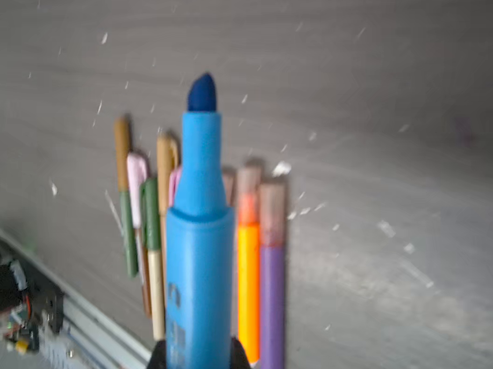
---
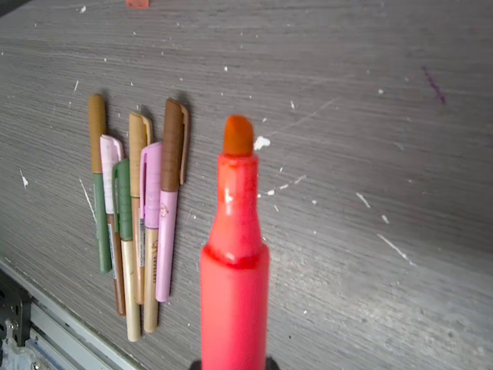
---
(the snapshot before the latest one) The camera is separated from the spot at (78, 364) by 35.4 cm.
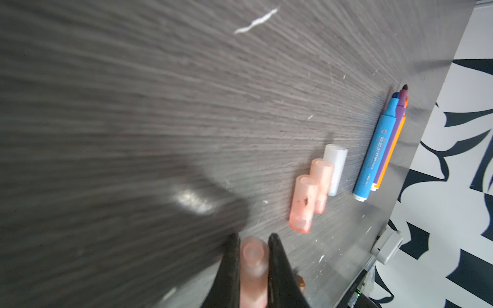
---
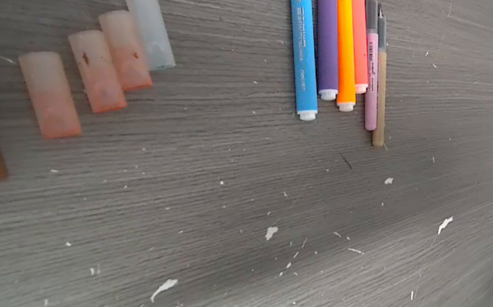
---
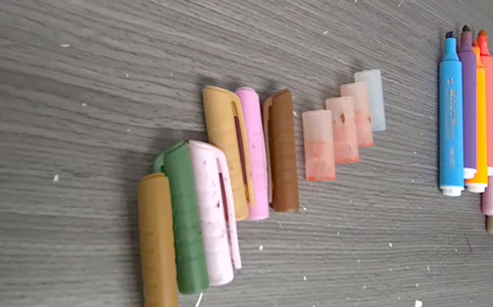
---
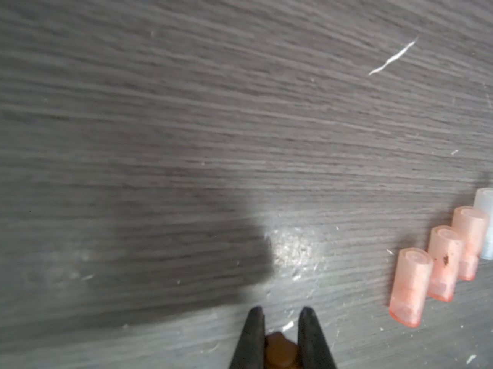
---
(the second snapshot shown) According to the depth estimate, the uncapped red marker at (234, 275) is 6.1 cm from the camera.
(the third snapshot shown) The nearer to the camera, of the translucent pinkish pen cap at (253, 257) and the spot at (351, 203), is the translucent pinkish pen cap at (253, 257).
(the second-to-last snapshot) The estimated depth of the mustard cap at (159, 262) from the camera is 15.9 cm.
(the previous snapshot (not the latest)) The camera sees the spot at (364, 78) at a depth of 26.6 cm.
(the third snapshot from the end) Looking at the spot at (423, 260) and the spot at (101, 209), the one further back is the spot at (423, 260).
